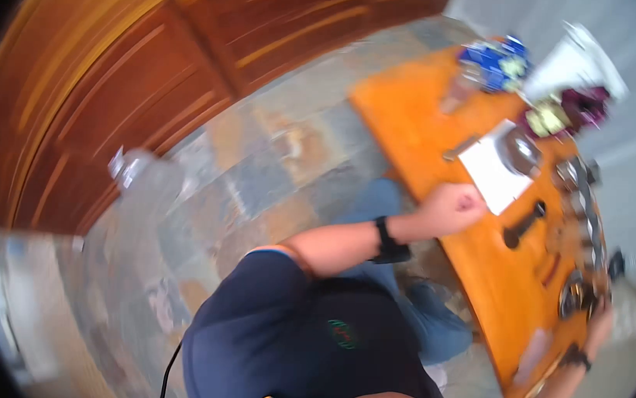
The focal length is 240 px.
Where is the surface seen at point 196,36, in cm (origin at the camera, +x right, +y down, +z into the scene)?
(-55.2, -70.7, 77.5)

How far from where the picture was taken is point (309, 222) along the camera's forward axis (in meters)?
1.138

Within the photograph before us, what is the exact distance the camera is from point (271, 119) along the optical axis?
47.44 inches

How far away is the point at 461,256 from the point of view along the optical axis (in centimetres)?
37.6

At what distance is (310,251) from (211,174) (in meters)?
1.012

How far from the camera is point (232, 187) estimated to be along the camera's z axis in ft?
3.916

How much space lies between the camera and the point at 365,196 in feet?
2.942

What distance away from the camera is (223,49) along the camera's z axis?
0.925 m

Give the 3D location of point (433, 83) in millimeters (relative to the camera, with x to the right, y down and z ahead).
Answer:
(240, -240, 414)

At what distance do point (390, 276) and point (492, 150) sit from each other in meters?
0.384

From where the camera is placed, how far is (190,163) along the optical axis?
3.876 ft

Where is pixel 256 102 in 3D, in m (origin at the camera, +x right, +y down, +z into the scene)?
(-0.338, -0.518, 1.193)

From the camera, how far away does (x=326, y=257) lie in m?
0.373

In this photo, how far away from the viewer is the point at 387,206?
0.827 metres

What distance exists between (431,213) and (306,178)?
880mm

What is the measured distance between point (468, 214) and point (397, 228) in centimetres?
11.9

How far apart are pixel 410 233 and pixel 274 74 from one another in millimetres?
1214

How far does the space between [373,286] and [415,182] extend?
0.249 meters
